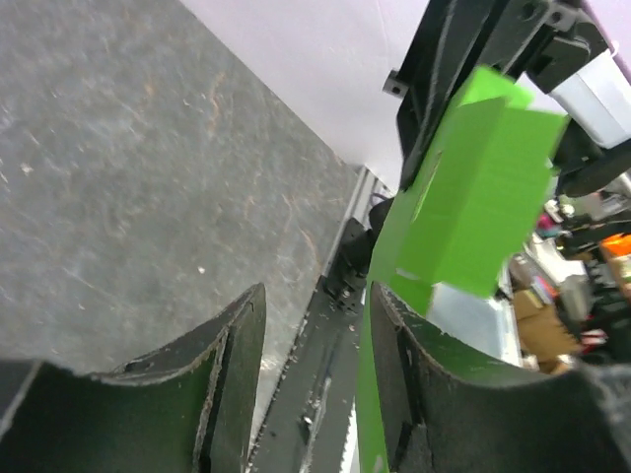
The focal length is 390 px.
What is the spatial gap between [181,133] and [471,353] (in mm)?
559

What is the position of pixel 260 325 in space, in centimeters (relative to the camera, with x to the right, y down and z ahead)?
(-2.2, 3.1, 13.7)

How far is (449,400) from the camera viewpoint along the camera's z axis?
2.28 inches

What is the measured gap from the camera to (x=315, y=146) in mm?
795

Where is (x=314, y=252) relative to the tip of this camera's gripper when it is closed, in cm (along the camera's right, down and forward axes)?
(-1.0, 0.5, 47.1)

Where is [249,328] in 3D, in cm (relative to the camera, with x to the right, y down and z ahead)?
(-2.1, 2.7, 11.6)

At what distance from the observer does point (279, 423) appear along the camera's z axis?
1.412 feet

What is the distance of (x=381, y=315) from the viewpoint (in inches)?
4.70

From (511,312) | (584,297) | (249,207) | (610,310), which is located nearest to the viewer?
(249,207)

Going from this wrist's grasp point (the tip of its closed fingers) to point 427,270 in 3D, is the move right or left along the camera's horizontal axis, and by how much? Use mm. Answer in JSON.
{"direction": "right", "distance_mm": 44}

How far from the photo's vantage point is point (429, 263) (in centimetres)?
15.4

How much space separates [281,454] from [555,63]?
453mm

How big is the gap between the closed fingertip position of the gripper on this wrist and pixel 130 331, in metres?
0.300

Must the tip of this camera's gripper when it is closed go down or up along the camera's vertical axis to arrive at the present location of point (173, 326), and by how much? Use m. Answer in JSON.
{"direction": "down", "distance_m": 0.075}

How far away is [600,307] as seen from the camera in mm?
3512

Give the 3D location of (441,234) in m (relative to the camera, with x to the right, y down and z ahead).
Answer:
(0.047, -0.001, 0.152)

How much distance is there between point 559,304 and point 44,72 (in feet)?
10.006

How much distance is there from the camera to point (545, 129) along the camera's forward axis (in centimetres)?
13.7

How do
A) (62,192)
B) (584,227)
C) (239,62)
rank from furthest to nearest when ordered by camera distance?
1. (584,227)
2. (239,62)
3. (62,192)

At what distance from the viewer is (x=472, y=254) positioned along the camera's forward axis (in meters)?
0.143

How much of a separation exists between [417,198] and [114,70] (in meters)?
0.519

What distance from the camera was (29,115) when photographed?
0.413m

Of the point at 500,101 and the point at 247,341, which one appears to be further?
the point at 500,101

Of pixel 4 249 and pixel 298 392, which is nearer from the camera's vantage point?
pixel 4 249

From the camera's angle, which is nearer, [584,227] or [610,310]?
[584,227]

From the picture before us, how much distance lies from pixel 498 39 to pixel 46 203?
415mm

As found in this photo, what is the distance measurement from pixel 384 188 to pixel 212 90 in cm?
43.4
